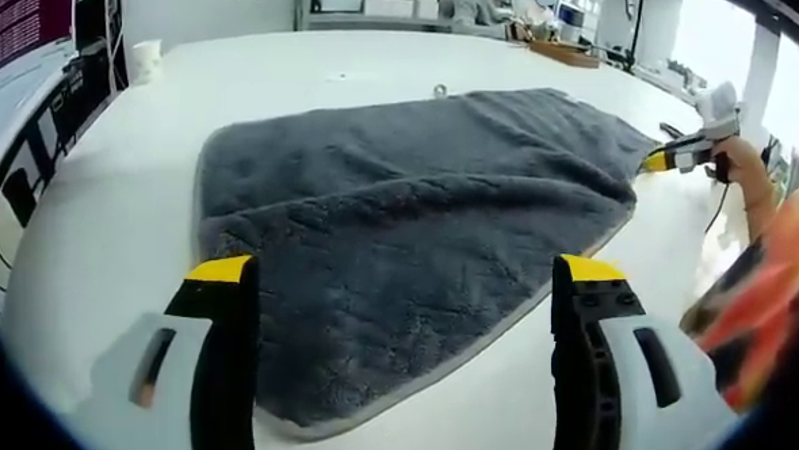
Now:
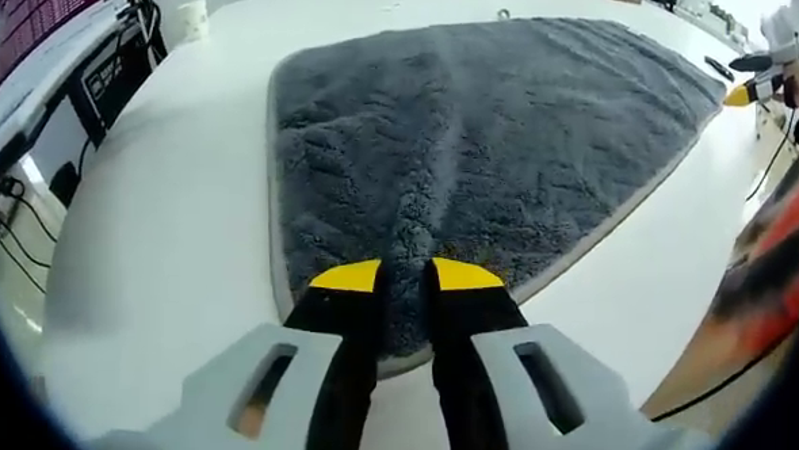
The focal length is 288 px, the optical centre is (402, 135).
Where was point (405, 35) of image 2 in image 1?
[337, 117]
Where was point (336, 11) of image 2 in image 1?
[281, 75]
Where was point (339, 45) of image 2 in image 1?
[270, 123]
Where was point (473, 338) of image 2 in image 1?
on the gripper
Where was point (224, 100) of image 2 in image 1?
[159, 168]
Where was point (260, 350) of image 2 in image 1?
on the gripper
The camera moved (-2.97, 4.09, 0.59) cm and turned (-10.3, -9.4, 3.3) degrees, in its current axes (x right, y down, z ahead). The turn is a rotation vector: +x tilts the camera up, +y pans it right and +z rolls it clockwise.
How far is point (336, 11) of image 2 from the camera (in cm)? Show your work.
Match in image 1: (281, 75)
Lens distortion: too large to triangulate
Estimated depth ≈ 50.4 cm
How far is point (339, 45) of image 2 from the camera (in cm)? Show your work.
Match in image 1: (270, 123)
Lens distortion: too large to triangulate
Estimated depth ≈ 32.3 cm
